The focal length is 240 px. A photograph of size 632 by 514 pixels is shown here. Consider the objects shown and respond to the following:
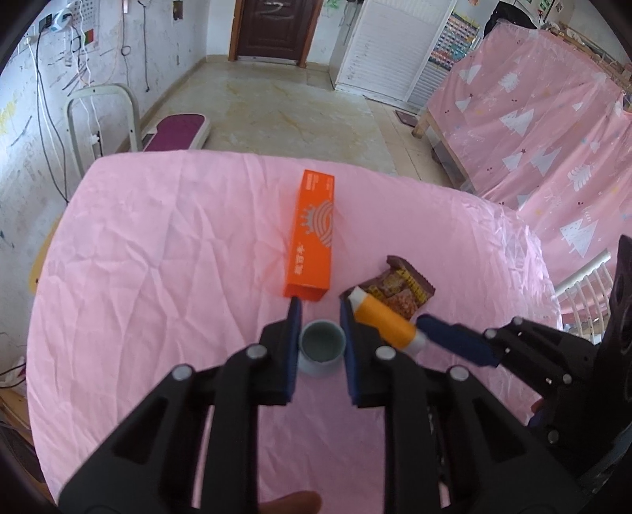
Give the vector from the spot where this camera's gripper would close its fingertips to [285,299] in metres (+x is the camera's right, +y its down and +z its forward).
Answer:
(-0.020, -0.004, 0.015)

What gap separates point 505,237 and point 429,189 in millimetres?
122

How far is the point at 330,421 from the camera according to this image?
113 mm

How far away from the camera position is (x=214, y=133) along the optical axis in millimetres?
1312

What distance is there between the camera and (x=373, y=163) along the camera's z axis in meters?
1.51

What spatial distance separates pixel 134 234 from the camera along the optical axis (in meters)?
0.14

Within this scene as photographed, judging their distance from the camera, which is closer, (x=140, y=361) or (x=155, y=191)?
(x=140, y=361)

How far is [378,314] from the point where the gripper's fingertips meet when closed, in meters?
0.04

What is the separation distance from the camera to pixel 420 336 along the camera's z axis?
5.15 inches

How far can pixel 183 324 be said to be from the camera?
0.12 metres

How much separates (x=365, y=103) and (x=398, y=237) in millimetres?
2325

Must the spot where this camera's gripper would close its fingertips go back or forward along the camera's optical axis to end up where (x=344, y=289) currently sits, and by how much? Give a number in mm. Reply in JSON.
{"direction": "forward", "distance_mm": 29}

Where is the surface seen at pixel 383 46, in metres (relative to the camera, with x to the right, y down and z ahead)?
(0.591, -1.875, 1.600)

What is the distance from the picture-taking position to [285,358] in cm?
7.9

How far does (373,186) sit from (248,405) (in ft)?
0.67

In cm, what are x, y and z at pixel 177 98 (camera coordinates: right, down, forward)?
(-116.6, -123.8, 145.3)

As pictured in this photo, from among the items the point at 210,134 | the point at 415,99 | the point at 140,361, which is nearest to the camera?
the point at 140,361

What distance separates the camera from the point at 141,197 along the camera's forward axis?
150 millimetres

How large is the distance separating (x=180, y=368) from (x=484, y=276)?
0.24 m

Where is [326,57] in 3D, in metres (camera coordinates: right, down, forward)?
(0.074, -2.223, 2.170)

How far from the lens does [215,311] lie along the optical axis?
0.13 meters

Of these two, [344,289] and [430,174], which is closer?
[344,289]

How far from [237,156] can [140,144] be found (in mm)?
376

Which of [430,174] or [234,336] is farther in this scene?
[430,174]

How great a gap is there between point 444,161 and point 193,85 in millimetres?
2231

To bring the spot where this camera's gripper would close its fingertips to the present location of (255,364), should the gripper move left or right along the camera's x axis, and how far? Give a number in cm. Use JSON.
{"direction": "left", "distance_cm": 2.1}

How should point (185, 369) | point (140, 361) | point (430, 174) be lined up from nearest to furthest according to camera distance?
point (185, 369), point (140, 361), point (430, 174)
